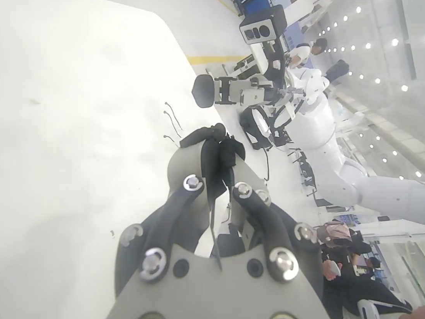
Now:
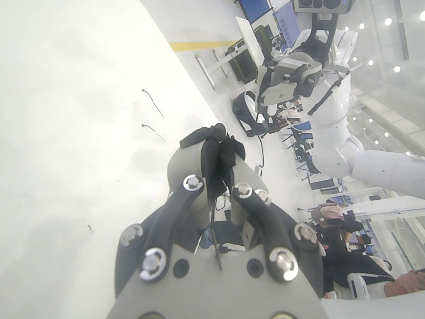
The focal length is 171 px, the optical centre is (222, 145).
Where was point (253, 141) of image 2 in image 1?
[259, 154]
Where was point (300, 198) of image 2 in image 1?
[305, 214]
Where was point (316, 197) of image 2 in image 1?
[321, 214]
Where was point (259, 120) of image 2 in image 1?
[265, 134]
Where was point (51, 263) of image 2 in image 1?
[78, 267]
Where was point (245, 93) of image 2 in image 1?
[252, 106]
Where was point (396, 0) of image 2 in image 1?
[402, 23]
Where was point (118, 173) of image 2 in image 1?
[140, 181]
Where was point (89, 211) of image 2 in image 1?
[113, 217]
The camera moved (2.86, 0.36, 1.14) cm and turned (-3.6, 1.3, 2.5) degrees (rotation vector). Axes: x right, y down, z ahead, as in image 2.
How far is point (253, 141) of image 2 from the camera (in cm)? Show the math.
In image 1: (259, 154)
Lens distortion: small
With the camera's turn undone = (259, 154) rotated by (3.6, -1.3, -2.5) degrees = (255, 142)
Shift in x = 255 - 253 = 2 px, too small to triangulate
Depth: about 289.0 cm
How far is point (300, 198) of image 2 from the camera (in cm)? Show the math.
In image 1: (305, 214)
Lens distortion: small
With the camera's turn undone = (305, 214) rotated by (3.6, -1.3, -2.5) degrees = (301, 198)
Shift in x = 301 - 300 = 1 px, too small to triangulate
Depth: about 413.6 cm
